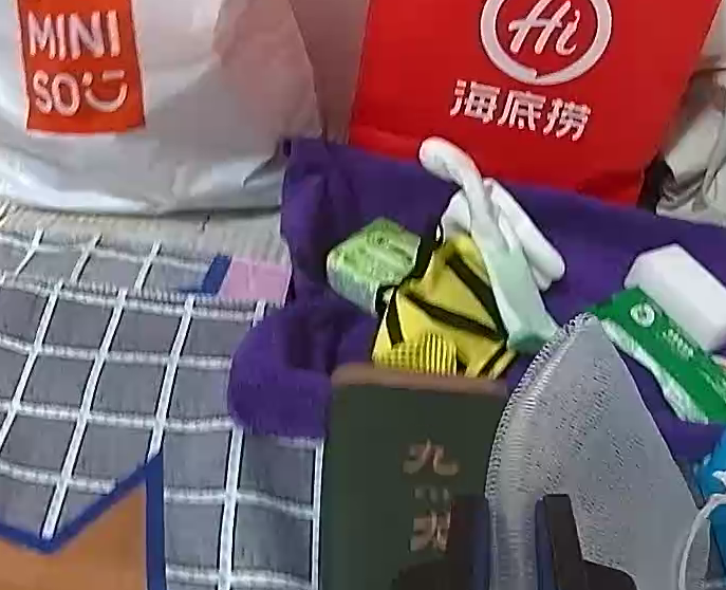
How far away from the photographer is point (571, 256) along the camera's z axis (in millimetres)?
449

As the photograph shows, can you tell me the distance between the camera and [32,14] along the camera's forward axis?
31.1cm

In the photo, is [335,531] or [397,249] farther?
[397,249]

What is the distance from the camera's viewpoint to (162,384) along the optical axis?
32.8 cm

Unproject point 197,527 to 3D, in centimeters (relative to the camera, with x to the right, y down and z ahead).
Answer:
(-7.8, 10.1, 27.3)

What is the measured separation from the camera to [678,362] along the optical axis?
1.220 ft

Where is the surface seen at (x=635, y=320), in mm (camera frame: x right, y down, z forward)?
(178, 16, 401)

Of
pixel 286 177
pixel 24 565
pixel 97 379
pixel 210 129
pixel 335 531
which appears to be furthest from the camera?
pixel 286 177

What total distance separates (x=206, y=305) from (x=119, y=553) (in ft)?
0.520

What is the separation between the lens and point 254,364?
0.302m

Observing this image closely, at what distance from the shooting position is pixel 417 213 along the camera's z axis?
0.451 m

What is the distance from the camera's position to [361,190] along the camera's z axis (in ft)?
1.467

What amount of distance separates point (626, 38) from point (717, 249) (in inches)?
7.05

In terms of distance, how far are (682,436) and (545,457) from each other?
8.65 inches

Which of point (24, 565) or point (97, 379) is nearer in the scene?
point (24, 565)

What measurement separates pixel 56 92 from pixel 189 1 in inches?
3.90

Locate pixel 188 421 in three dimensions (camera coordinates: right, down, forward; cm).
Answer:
(-8.9, 6.1, 31.5)

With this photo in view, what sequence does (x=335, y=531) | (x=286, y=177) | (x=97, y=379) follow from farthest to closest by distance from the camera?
1. (x=286, y=177)
2. (x=97, y=379)
3. (x=335, y=531)

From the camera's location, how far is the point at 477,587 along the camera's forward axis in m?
0.092

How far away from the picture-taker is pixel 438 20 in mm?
391

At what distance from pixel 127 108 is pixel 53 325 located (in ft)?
0.416

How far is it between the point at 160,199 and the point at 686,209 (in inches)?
16.08

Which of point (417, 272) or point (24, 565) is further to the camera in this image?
point (417, 272)
